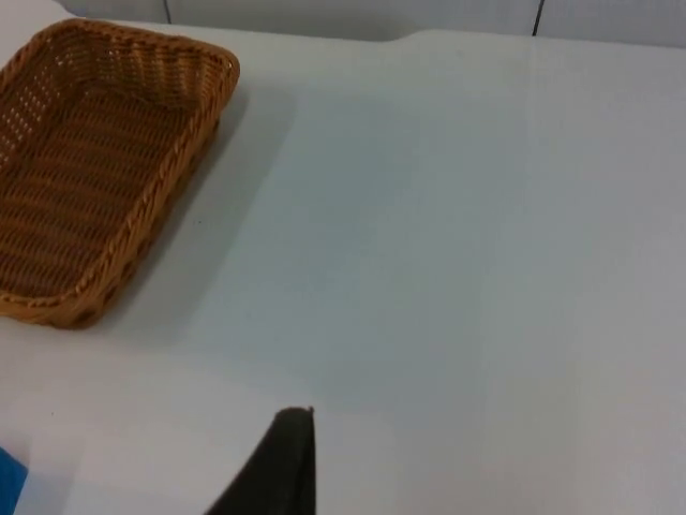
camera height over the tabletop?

16.5 inches

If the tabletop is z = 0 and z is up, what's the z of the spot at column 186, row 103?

0.7 inches

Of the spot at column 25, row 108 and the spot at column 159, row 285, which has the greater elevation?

the spot at column 25, row 108

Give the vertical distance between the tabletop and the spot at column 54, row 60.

1.8 inches

